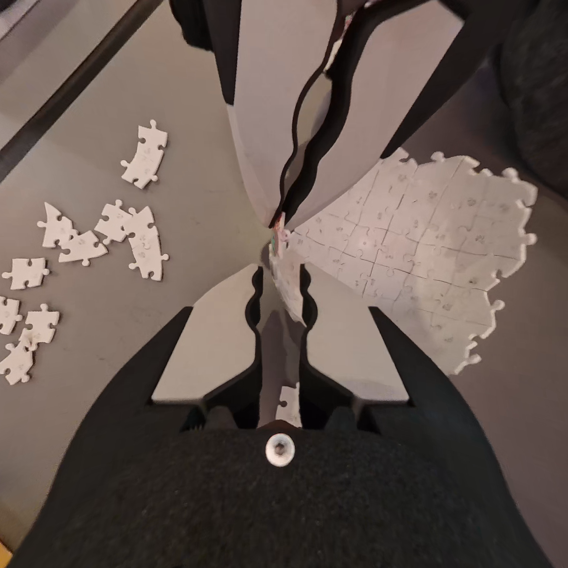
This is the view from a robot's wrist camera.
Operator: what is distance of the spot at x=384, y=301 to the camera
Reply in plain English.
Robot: In this image, the depth of the spot at x=384, y=301 is roughly 7.3 inches.
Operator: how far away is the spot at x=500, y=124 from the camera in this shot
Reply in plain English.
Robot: Seen from the camera, the spot at x=500, y=124 lies at a depth of 8.6 inches.
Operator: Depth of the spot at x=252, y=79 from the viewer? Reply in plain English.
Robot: By my estimate, the spot at x=252, y=79 is 3.0 inches from the camera.
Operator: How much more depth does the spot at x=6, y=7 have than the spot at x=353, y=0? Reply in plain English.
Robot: Relative to the camera, the spot at x=6, y=7 is deeper than the spot at x=353, y=0 by 6.1 inches.
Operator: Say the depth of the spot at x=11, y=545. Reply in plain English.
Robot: The estimated depth of the spot at x=11, y=545 from the camera is 7.4 inches.
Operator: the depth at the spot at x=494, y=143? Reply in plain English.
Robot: The camera's distance to the spot at x=494, y=143 comes out to 8.5 inches.
